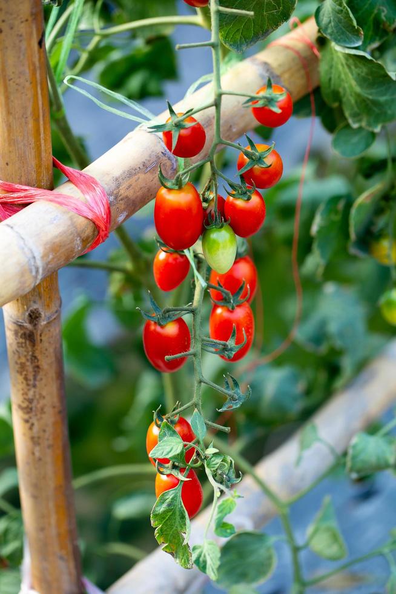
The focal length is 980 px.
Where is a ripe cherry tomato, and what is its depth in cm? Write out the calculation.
Position in the image: (178, 216)
Opposite edges: (177, 190), (180, 249)
Apparent span = √((180 - 177)² + (249 - 190)²) = 59 px
True span ≈ 3.6 cm
Depth = focal length × true span / apparent span = 980 × 3.6 / 59 = 59.8 cm
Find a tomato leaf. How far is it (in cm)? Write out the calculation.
Position in the image: (172, 525)
Opposite edges: (166, 491), (182, 567)
Apparent span = √((182 - 166)² + (567 - 491)²) = 78 px
True span ≈ 4.6 cm
Depth = focal length × true span / apparent span = 980 × 4.6 / 78 = 57.8 cm
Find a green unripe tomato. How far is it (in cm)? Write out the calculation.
Position in the image: (220, 248)
Opposite edges: (218, 229), (221, 274)
Apparent span = √((221 - 218)² + (274 - 229)²) = 45 px
True span ≈ 2.7 cm
Depth = focal length × true span / apparent span = 980 × 2.7 / 45 = 58.8 cm
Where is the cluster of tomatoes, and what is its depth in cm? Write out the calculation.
Position in the image: (215, 251)
Opposite edges: (157, 494), (263, 87)
Apparent span = √((263 - 157)² + (494 - 87)²) = 421 px
True span ≈ 26.3 cm
Depth = focal length × true span / apparent span = 980 × 26.3 / 421 = 61.2 cm
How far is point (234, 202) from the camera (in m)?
0.609
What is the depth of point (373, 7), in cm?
70.9
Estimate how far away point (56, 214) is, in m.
0.595
